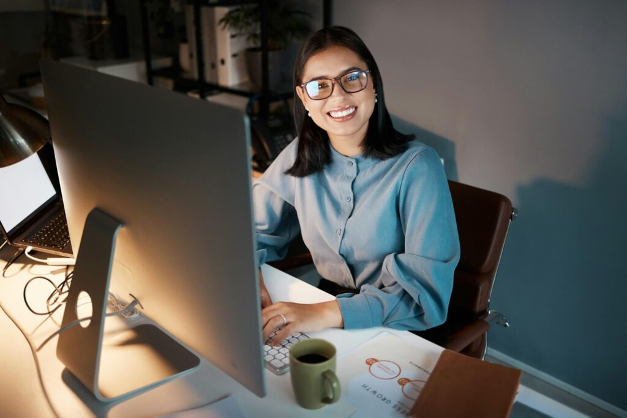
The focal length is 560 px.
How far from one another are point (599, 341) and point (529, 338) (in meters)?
0.27

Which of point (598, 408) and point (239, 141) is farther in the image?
point (598, 408)

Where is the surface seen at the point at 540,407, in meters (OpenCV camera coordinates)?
(0.62, 0.54, 1.51)

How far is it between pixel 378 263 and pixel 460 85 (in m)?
0.98

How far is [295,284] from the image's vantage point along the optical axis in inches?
52.9

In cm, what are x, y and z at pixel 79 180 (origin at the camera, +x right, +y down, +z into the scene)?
(-42, -5, 99)

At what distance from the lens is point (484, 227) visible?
4.87 ft

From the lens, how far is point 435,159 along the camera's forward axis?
136 cm

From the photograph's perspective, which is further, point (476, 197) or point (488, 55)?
point (488, 55)

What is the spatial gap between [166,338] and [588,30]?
155cm

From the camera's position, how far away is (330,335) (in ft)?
3.71

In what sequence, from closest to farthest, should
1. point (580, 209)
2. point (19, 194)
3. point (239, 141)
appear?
point (239, 141) < point (19, 194) < point (580, 209)

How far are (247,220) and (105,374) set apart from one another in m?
0.55

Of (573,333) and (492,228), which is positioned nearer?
(492,228)

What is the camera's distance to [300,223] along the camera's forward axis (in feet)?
5.00

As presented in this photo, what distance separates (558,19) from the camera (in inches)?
70.6

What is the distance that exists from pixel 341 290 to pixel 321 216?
0.68 feet

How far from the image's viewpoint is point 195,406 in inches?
37.2

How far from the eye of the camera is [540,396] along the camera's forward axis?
150cm

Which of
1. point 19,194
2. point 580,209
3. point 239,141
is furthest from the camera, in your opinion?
point 580,209

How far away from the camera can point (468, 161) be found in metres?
2.14

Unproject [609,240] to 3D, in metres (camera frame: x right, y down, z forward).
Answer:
(1.00, 0.11, 1.87)

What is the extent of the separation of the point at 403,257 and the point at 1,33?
203 cm
